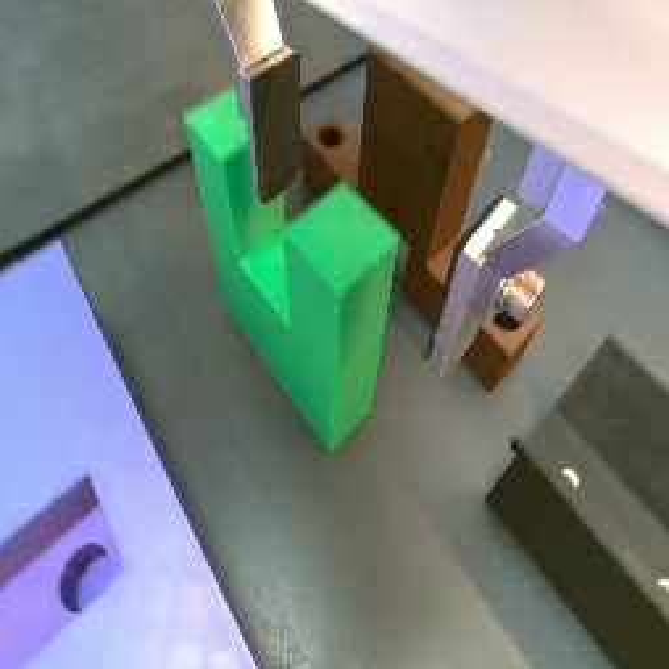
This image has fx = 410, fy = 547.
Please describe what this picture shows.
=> The picture shows metal gripper fingers above a grey surface, with a notched green block, a brown part with holes, a dark block and a pale purple plate nearby.
Which has the lower depth value, point <491, 362> or point <59, 283>? Format: JSON
=> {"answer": "point <59, 283>"}
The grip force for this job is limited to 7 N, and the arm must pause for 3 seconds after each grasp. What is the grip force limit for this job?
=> The grip force limit is 7 N.
Depth of the brown block seen at <420, 161> from the viewer? Measure in inches. Format: JSON
=> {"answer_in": 8.3}
What's the distance to point <583, 335> from the camera position? Measure in inches. Format: JSON
=> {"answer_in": 10.2}
For this image, is point <325, 480> less than 3.5 in away from the camera? Format: JSON
=> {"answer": false}
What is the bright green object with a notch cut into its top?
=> It is a U-shaped block standing upright.
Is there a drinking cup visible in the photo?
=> No, there is not.
